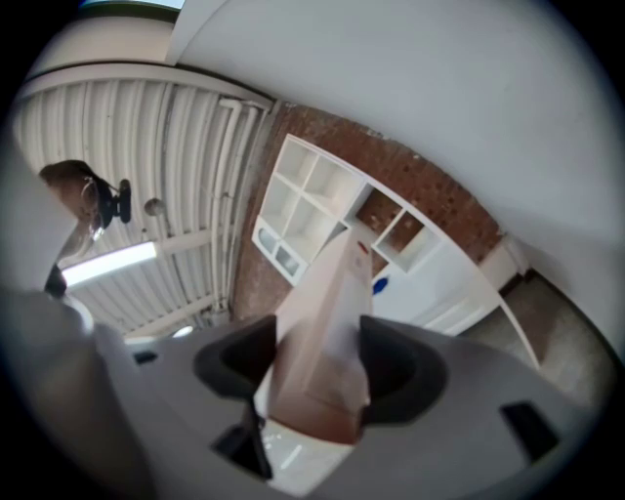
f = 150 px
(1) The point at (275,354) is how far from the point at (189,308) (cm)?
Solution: 404.6
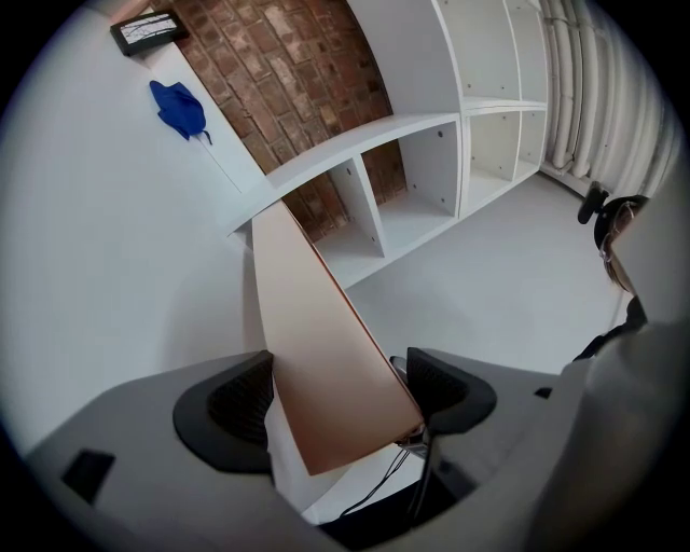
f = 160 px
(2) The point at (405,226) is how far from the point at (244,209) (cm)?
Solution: 39.9
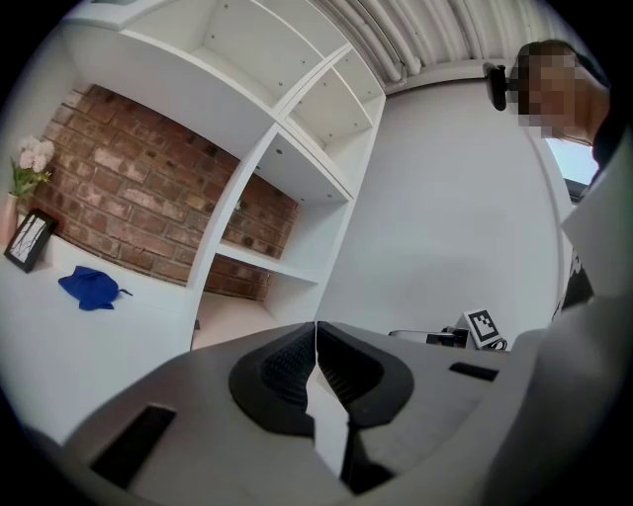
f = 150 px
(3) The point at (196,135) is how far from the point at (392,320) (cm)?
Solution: 94.5
